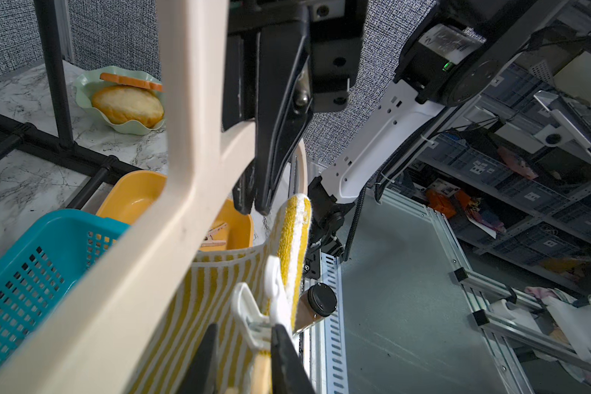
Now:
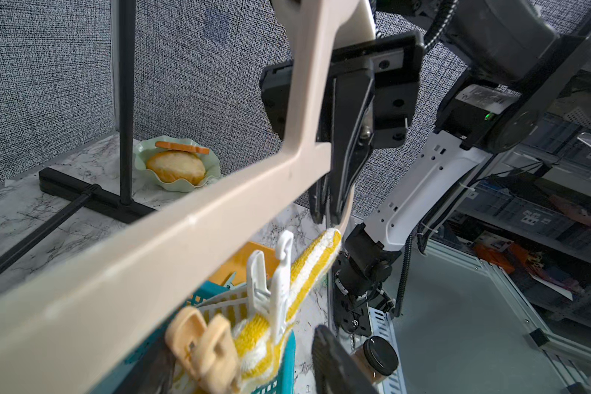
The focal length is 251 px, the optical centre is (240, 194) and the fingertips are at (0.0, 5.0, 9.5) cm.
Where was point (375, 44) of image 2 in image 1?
out of view
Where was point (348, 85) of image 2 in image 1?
[275, 43]
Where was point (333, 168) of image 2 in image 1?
[258, 155]
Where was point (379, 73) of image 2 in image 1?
[317, 22]
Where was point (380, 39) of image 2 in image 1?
out of view
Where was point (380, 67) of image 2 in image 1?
[317, 14]
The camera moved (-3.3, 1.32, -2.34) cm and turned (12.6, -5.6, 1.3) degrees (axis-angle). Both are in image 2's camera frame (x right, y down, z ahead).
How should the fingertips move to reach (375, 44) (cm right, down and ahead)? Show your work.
In image 1: out of view, so can't triangulate
Depth ≈ 15.0 cm
Right of the camera ≈ 8.0 cm
Down from the camera ≈ -8.4 cm
From the fingertips = (right, down, depth) - fingertips = (8.0, -8.4, 15.0) - (0.0, 5.0, 9.5) = (8.0, -13.4, 5.5) cm
Would closing now pinch that exact spot? no
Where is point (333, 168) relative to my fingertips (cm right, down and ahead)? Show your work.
In image 1: (258, 155)
Lens distortion: small
Corrected for the turn = (258, 155) rotated by (-12.6, 5.6, -1.3) degrees = (282, 210)
Shift in x = 282 - 333 = -51 px
Pixels from centre = 282 - 240 = 42 px
Depth = (focal length * move right - pixels from centre * move ahead) / shift = (251 * (-3.3) - 42 * (-2.34)) / (-51) = (-828.3 - (-98.28)) / (-51) = -730.02 / (-51) = 14.3 cm
Right of the camera = (x - centre x) * depth / focal length = (333 - 240) * 14.3 / 251 = 5.3 cm
Down from the camera = (y - centre y) * depth / focal length = (168 - 194) * 14.3 / 251 = -1.5 cm
From the fingertips = (right, down, depth) - fingertips = (5.3, -1.5, 14.3) - (0.0, 5.0, 9.5) = (5.3, -6.5, 4.8) cm
Would closing now pinch that exact spot? no
